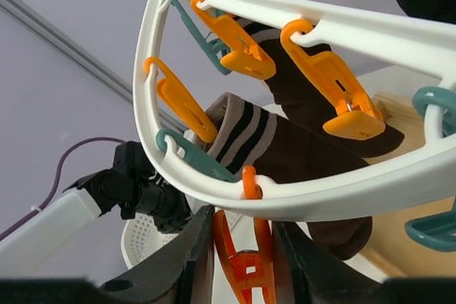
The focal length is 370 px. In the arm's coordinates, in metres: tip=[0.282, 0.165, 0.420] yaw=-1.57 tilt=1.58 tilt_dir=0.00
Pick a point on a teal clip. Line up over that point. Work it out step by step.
Teal clip: pixel (195, 157)
Going straight down, the gripper lands at: (243, 216)
Offset right in the picture ≈ -0.025 m
Offset up in the picture ≈ 0.040 m
Picture right, in the arm's axes = (cos(yaw), sin(yaw)) = (cos(-1.57), sin(-1.57)) = (0.001, -1.000)
Picture up, in the arm's axes = (-sin(yaw), cos(yaw)) = (1.000, 0.001)
Move = offset right · picture right + offset up · picture up = -0.025 · (0.001, -1.000) + 0.040 · (1.000, 0.001) = (0.040, 0.025) m
New position = tip + move = (0.282, 0.165) + (0.040, 0.025) = (0.322, 0.190) m
Length of the move = √(0.040² + 0.025²) = 0.047 m
Already lined up (within 0.02 m)? 0.047 ≥ 0.02, so no
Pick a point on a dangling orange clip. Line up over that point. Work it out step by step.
Dangling orange clip: pixel (235, 263)
Going straight down, the gripper lands at: (243, 216)
Offset right in the picture ≈ -0.007 m
Offset up in the picture ≈ -0.017 m
Picture right, in the arm's axes = (cos(yaw), sin(yaw)) = (cos(-1.57), sin(-1.57)) = (0.001, -1.000)
Picture up, in the arm's axes = (-sin(yaw), cos(yaw)) = (1.000, 0.001)
Move = offset right · picture right + offset up · picture up = -0.007 · (0.001, -1.000) + (-0.017) · (1.000, 0.001) = (-0.017, 0.007) m
New position = tip + move = (0.282, 0.165) + (-0.017, 0.007) = (0.265, 0.172) m
Length of the move = √((-0.017)² + 0.007²) = 0.018 m
Already lined up (within 0.02 m)? 0.018 < 0.02, so yes
